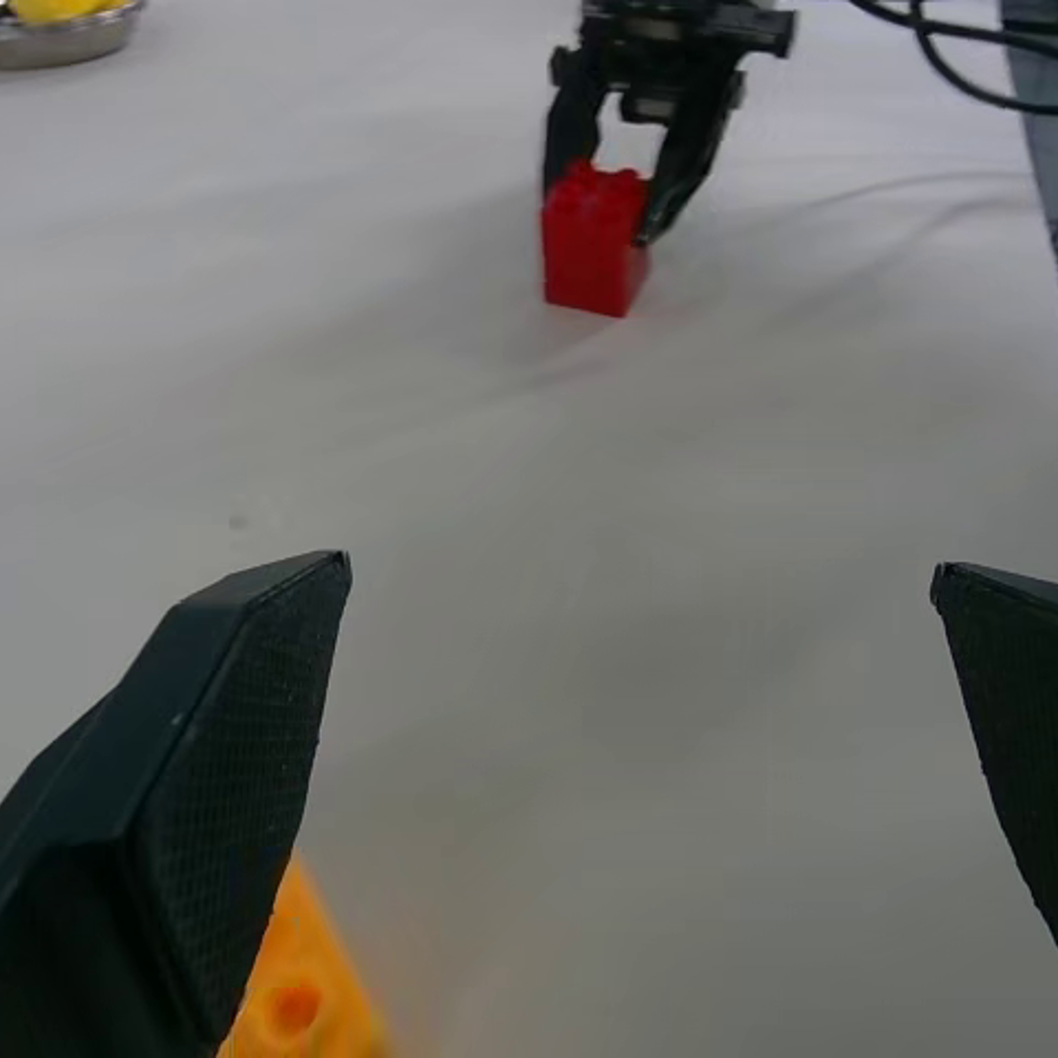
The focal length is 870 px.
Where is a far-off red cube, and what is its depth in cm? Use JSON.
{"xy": [594, 232], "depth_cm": 30.4}
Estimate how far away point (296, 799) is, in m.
0.083
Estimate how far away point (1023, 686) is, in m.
0.083
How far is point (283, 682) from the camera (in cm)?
8.0
